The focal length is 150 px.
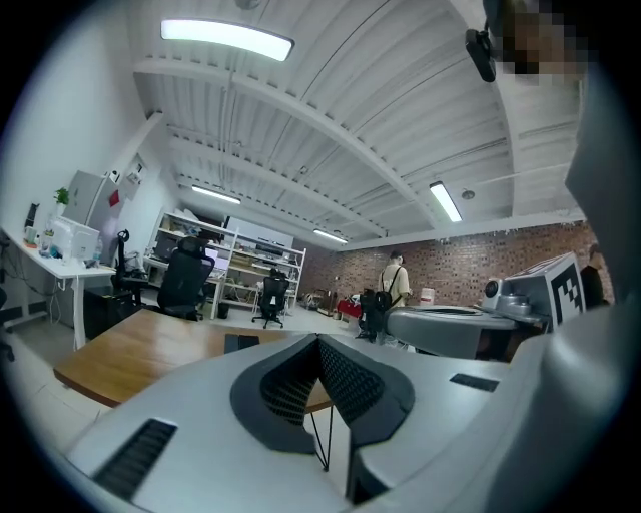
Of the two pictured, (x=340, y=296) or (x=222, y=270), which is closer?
(x=222, y=270)

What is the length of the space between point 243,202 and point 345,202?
8.967 feet

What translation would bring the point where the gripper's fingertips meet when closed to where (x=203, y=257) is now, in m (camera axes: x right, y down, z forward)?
(-1.051, -0.031, 1.051)

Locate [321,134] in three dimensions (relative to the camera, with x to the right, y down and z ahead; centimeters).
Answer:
(1.0, -161.9, 172.9)

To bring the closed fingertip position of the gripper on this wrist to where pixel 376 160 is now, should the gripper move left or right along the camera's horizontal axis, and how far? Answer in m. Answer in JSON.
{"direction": "right", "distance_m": 0.763}

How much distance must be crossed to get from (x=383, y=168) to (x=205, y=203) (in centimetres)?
441.4

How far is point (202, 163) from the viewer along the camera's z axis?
8.072 feet

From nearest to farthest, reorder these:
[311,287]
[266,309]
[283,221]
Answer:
[266,309] → [283,221] → [311,287]

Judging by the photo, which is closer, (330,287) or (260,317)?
(260,317)

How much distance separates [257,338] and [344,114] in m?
2.188

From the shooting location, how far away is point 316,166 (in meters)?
2.374

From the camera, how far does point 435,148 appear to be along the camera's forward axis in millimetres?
1460

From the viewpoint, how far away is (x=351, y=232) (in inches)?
193.92

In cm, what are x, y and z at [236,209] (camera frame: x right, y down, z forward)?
(-241.3, -129.4, 396.5)

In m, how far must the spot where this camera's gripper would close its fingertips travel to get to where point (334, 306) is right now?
5.335

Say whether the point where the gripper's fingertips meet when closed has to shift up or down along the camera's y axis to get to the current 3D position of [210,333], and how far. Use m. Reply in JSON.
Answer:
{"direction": "down", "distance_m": 0.305}

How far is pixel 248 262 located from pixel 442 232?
4.687 meters

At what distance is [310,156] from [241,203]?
2.624 m

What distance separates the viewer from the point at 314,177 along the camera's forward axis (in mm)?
2665

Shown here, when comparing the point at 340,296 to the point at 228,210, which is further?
the point at 340,296

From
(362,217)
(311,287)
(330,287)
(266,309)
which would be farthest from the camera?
(311,287)

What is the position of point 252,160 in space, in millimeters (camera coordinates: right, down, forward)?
(-1239, -1728, 2389)

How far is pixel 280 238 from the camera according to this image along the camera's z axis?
20.828ft

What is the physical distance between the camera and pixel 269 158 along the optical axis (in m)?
2.302

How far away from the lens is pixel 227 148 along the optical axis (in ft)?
6.845

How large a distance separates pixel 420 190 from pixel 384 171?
988 millimetres

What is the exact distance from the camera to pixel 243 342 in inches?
16.95
